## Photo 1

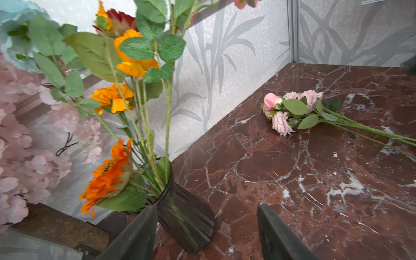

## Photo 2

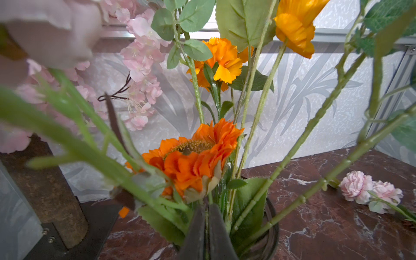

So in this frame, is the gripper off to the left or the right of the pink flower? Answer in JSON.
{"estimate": "left"}

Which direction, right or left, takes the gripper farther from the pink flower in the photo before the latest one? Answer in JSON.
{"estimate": "left"}

